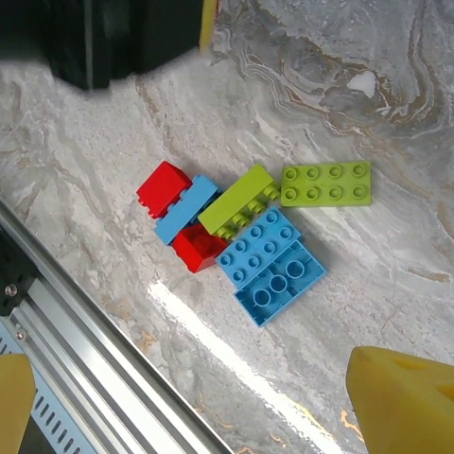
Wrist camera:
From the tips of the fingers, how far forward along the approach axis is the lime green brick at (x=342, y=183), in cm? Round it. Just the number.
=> 19
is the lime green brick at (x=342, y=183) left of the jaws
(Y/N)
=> N
